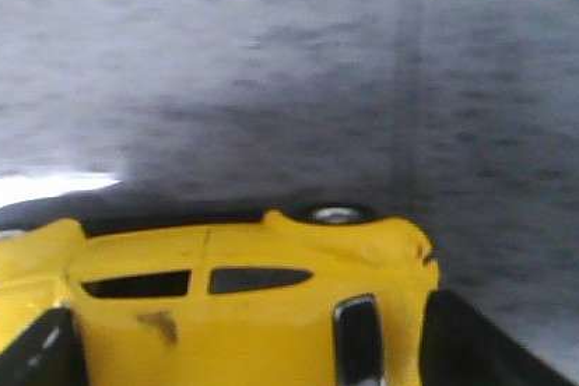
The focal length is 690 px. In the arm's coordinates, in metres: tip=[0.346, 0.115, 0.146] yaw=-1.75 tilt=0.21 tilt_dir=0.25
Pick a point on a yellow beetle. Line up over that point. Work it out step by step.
Yellow beetle: at (251, 347)
Where the gripper would land: (262, 353)
Error right in the picture ≈ -0.002 m
Error up in the picture ≈ 0.005 m
Picture right, in the arm's axes = (cos(yaw), sin(yaw)) = (cos(-1.75), sin(-1.75)) = (-0.178, -0.984)
Picture up, in the arm's axes = (-sin(yaw), cos(yaw)) = (0.984, -0.178)
Move = error right × picture right + error up × picture up = -0.002 × (-0.178, -0.984) + 0.005 × (0.984, -0.178) = (0.005, 0.001) m
New position = tip + move = (0.346, 0.115) + (0.005, 0.001) = (0.351, 0.116) m
Distance to move = √(0.005² + 0.001²) = 0.005 m
Lined up before moving (within 0.02 m)? 0.005 < 0.02, so yes
